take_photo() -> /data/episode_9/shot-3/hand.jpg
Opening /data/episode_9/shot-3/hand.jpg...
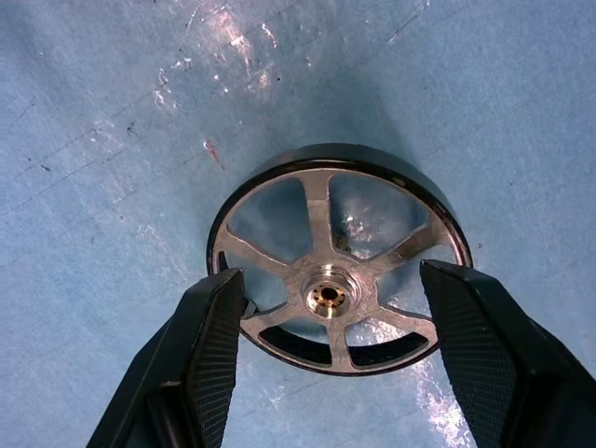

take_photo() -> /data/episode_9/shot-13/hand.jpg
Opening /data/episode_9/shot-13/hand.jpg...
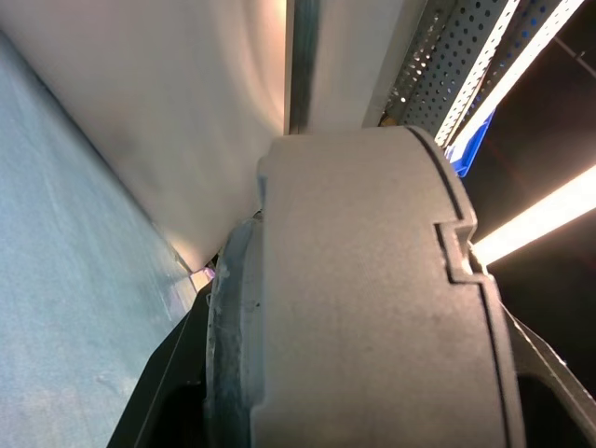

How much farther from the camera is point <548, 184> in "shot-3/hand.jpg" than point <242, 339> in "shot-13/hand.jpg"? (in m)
0.060 metres
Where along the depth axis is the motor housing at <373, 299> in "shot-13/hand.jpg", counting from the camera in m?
0.061 metres
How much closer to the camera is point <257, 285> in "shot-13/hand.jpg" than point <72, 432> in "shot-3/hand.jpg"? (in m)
0.107 metres
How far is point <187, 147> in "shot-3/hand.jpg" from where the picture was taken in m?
0.124 metres
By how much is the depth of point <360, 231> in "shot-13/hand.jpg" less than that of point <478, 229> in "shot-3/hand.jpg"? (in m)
0.069 metres
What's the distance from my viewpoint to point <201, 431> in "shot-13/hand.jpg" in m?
0.065 metres
